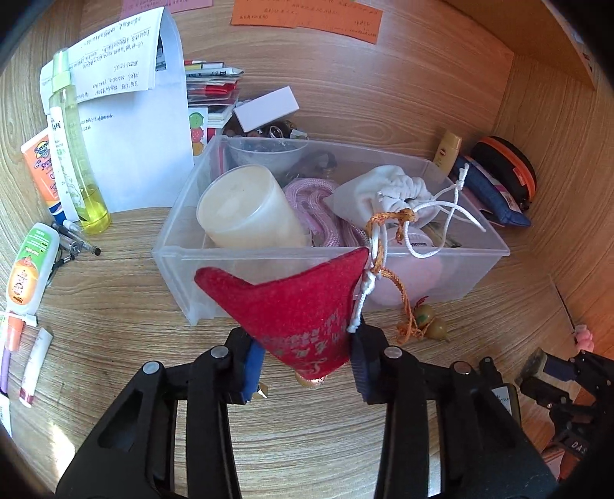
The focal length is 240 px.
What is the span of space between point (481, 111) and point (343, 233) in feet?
1.422

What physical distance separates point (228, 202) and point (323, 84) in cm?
27.1

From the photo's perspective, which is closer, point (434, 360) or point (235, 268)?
point (235, 268)

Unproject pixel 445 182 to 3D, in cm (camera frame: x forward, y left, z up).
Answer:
(22.8, -15.7, 7.5)

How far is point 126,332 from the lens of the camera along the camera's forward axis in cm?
13.4

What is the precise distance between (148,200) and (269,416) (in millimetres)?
255

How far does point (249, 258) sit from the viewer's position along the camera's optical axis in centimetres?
10.8

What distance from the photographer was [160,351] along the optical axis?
13.2cm

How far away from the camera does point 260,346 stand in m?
0.090

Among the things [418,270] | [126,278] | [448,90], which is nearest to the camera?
[418,270]

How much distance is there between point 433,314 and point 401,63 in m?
0.361

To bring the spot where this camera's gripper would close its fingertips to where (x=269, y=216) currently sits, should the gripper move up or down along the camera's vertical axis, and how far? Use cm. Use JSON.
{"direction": "up", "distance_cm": 5.2}

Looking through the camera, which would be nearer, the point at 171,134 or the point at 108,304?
the point at 108,304

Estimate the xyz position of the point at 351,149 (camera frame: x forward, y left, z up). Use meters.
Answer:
(0.233, -0.047, 0.105)

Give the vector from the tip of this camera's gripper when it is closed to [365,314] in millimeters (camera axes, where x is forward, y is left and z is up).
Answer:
(48, -46, -18)

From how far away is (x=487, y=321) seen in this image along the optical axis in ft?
0.598

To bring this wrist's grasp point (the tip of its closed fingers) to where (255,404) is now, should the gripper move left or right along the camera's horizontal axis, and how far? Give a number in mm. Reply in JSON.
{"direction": "left", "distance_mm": 32}

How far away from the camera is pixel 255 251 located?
0.361ft

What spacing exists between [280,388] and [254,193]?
12.1 centimetres

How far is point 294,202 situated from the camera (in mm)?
219

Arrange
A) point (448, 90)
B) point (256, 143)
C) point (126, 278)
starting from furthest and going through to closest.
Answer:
point (448, 90) > point (256, 143) > point (126, 278)

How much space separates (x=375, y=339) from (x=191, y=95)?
0.790 ft

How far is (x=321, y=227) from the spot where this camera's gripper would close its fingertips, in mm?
94

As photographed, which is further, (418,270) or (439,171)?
(439,171)

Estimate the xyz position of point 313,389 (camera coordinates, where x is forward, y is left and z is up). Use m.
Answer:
(0.134, -0.004, -0.091)

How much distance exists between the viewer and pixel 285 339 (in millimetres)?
75

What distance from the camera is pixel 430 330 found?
0.162 m
